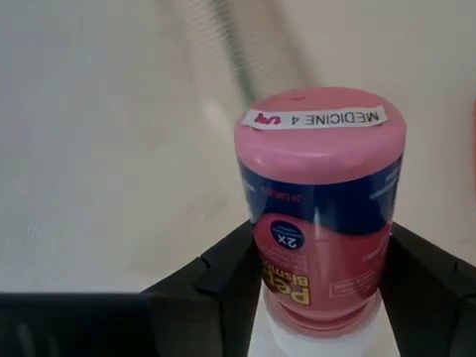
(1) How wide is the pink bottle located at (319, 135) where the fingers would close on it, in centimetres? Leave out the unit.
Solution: 3.4
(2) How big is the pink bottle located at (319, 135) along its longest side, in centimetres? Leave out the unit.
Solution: 6.8
